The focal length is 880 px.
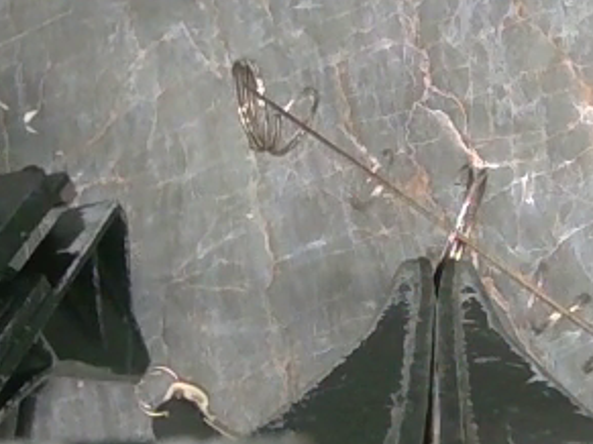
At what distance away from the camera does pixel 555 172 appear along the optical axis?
0.35 m

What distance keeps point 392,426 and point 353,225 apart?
296mm

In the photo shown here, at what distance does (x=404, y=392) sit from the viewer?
0.09 meters

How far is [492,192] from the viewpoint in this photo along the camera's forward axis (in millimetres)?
358

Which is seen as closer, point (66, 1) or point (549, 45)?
point (549, 45)

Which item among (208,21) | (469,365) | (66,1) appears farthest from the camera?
(66,1)

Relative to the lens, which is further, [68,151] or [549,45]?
[68,151]

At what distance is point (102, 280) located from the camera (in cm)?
34.2

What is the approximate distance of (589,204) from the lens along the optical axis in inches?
13.46

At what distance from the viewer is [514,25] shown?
36.3cm

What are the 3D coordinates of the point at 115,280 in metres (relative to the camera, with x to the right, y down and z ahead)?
(-0.066, 0.021, 0.352)

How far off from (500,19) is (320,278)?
0.14 metres

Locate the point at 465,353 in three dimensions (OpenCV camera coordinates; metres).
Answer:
(0.020, 0.016, 0.104)

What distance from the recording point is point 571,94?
35.0 centimetres

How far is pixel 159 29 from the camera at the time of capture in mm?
429

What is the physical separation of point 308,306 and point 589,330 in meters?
0.12

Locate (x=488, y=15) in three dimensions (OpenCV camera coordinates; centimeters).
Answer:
(8.3, -8.9, 36.8)

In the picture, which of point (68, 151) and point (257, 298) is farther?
point (68, 151)

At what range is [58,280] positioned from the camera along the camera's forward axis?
0.30 m

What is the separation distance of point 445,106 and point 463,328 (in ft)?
0.88

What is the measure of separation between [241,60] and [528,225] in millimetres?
153

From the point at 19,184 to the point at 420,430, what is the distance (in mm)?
245

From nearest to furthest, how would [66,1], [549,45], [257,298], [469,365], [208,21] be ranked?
[469,365] → [549,45] → [257,298] → [208,21] → [66,1]
